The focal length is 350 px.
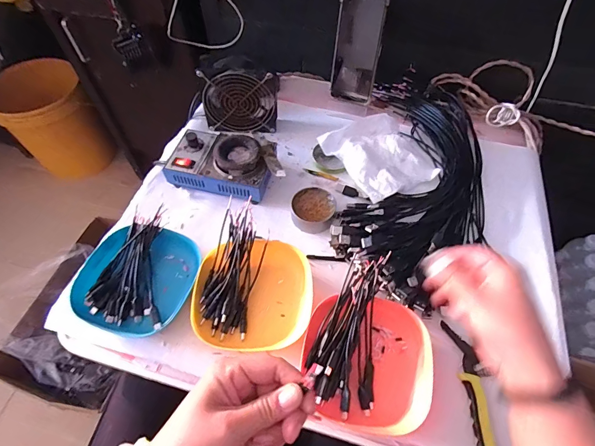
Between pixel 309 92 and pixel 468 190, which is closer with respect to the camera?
pixel 468 190

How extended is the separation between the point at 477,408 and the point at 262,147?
0.418 metres

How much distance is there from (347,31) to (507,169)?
0.346 metres

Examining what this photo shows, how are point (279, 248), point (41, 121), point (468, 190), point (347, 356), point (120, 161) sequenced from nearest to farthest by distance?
point (347, 356) → point (279, 248) → point (468, 190) → point (41, 121) → point (120, 161)

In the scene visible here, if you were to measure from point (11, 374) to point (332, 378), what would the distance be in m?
0.686

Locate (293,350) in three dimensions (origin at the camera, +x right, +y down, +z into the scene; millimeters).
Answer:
(-5, 140, 384)

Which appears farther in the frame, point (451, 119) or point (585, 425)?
point (451, 119)

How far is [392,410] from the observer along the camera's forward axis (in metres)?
0.374

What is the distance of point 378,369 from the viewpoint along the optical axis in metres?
0.399

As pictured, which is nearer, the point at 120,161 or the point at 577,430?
the point at 577,430

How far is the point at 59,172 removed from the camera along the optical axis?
1306 mm

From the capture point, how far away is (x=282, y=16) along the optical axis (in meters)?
0.627

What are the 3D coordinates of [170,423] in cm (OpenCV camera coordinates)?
(-9.2, 14.5, 25.4)

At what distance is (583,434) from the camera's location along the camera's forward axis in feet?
0.800

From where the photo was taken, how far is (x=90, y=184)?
1.224 meters

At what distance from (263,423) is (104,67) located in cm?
94.7

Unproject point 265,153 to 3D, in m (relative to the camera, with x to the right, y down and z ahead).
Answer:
(-0.048, -0.103, 0.519)

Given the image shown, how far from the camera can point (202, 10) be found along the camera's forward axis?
0.664 metres

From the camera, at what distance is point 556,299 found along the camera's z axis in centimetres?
45.0

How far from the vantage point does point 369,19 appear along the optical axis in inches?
22.33

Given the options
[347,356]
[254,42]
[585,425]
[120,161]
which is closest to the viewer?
[585,425]

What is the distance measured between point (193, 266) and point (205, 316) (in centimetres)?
8.1

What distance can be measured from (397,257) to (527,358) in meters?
0.201
